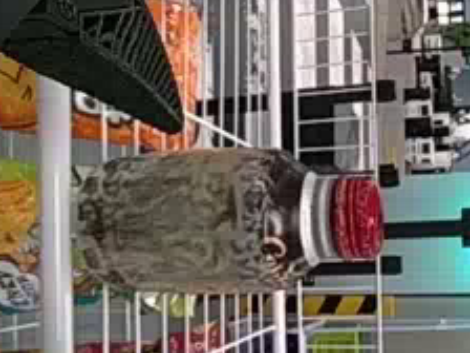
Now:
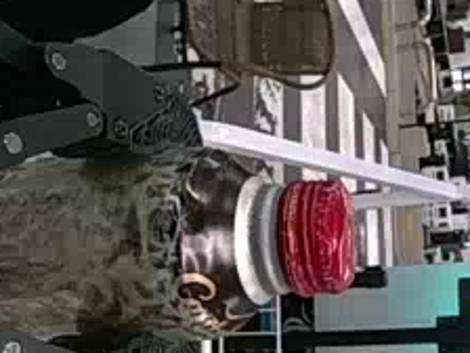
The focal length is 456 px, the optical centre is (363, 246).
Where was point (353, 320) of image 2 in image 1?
hidden
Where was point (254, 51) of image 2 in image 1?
out of view
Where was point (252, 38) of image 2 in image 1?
out of view
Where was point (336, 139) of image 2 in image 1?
[325, 55]
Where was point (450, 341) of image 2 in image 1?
out of view
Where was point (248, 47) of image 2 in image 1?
out of view
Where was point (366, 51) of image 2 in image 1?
out of view
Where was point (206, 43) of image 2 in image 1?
out of view
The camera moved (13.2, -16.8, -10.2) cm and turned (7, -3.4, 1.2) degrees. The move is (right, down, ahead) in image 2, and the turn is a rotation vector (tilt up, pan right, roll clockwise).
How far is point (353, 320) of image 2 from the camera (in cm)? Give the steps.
Match in image 1: hidden, so can't triangulate
Estimated depth ≈ 227.0 cm
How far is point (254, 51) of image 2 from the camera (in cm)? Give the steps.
Match in image 1: out of view, so can't triangulate
Estimated depth ≈ 167.6 cm
